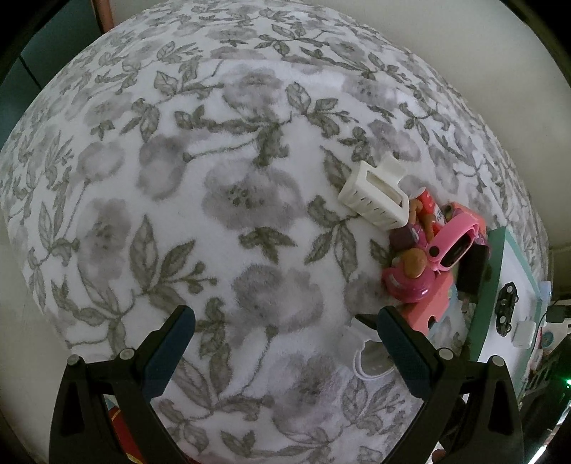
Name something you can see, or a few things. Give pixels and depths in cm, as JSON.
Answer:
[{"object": "white clip", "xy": [375, 194], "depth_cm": 14.3}]

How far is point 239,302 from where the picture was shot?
14.6 cm

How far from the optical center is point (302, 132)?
0.176 meters

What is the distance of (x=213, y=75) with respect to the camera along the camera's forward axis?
0.568 ft

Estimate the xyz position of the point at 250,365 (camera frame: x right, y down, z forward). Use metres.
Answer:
(-0.024, 0.086, 0.140)

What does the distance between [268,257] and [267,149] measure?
3.49 inches

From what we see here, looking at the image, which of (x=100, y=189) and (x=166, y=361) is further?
(x=100, y=189)

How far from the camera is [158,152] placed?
6.02 inches

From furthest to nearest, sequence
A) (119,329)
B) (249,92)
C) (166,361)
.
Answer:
(249,92), (119,329), (166,361)

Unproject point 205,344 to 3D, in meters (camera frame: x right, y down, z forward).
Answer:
(-0.057, 0.070, 0.137)

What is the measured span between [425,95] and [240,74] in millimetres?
277

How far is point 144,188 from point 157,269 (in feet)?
0.220

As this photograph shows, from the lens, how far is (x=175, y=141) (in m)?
0.156

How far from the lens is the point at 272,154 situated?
168 mm

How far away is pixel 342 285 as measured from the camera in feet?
0.525

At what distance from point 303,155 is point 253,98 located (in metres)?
0.080

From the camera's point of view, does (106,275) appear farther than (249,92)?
No

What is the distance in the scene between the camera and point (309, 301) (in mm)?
154
